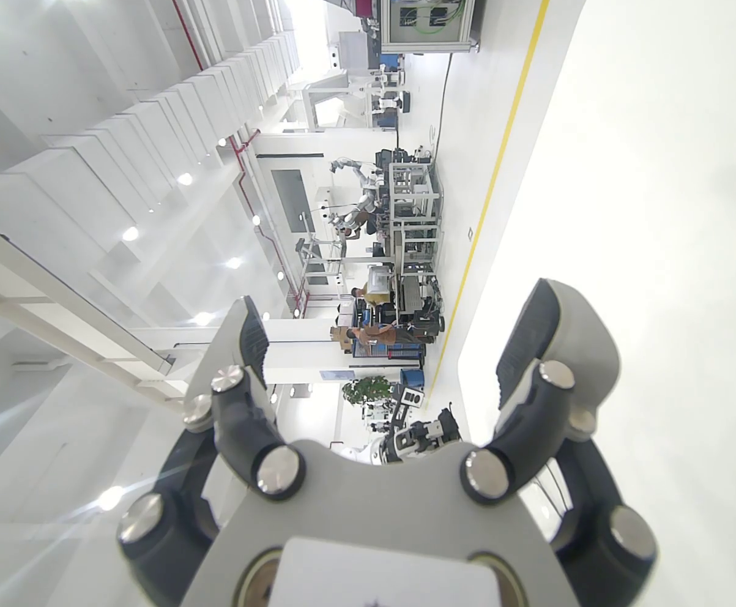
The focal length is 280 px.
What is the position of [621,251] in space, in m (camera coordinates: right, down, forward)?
(0.282, -0.058, 0.278)

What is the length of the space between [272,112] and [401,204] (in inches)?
189.25

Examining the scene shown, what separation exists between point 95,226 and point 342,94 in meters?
5.333

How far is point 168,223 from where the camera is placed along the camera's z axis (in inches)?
197.68

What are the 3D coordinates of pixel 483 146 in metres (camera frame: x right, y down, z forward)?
(1.104, -1.494, 2.373)

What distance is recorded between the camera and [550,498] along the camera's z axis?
44.4 centimetres

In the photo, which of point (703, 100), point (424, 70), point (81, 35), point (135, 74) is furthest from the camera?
point (424, 70)

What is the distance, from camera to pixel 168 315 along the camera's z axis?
5487mm

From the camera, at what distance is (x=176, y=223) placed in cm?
503.5

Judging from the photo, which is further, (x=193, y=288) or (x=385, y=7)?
(x=193, y=288)

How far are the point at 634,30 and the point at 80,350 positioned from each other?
6.328m

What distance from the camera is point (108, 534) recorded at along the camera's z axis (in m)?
4.595

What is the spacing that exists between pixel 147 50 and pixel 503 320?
6176mm

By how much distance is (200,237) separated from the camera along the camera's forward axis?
5.710 meters

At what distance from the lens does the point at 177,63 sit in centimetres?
433.0

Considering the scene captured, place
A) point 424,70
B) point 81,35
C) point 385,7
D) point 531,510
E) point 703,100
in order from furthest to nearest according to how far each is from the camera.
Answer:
point 424,70 → point 81,35 → point 385,7 → point 531,510 → point 703,100

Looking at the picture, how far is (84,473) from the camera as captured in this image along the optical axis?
14.722ft

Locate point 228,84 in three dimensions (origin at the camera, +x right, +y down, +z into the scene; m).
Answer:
(-2.388, -3.789, 4.522)

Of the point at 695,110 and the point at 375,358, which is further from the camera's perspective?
the point at 375,358

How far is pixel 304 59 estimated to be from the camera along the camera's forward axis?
6.013 m

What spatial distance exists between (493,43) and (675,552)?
10.265 feet

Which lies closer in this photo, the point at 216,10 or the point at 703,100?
the point at 703,100

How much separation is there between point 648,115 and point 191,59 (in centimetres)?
676.2
